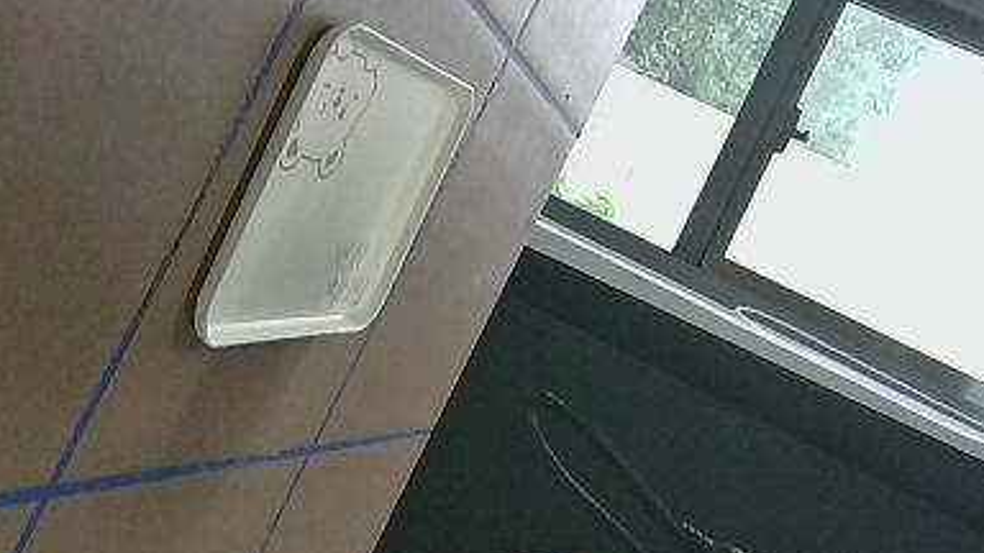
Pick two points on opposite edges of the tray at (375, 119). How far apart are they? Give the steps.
Real size ≈ 22.5 cm
Opposite edges: (270, 338), (407, 51)
Size in pixels = √((407 − 270)² + (338 − 51)²) = 318 px
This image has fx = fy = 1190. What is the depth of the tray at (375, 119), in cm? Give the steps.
Distance from the camera = focal length × real size / size in pixels = 1190 × 22.5 / 318 = 84.2 cm
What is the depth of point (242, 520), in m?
0.969
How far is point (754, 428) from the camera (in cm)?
217.4
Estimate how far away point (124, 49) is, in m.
0.551
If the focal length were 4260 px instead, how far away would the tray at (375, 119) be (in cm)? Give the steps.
Distance from the camera = focal length × real size / size in pixels = 4260 × 22.5 / 318 = 301.4 cm
